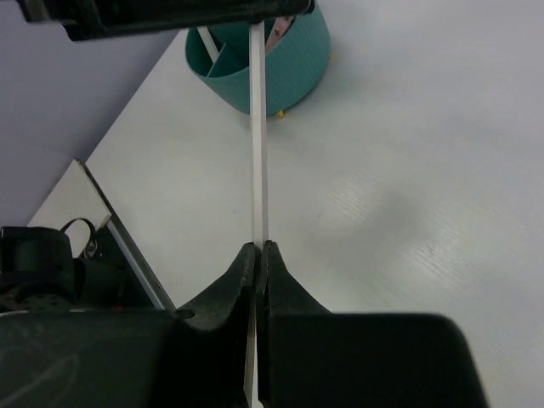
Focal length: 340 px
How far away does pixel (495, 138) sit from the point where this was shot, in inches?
Roughly 10.9 inches.
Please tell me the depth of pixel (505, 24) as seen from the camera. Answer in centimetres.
About 30.2 centimetres.
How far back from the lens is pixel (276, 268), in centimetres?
The depth is 10.8 centimetres.
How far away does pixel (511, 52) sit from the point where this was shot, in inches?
Depth: 11.5 inches.
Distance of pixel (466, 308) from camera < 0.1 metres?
Nope
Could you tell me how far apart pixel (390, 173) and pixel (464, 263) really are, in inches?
approx 3.9 inches
